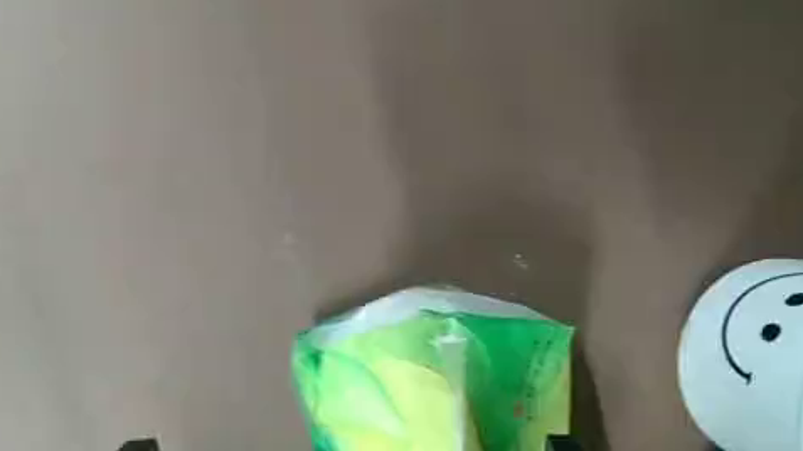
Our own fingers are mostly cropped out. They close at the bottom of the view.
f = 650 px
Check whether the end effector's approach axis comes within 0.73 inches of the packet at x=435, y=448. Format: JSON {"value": false}
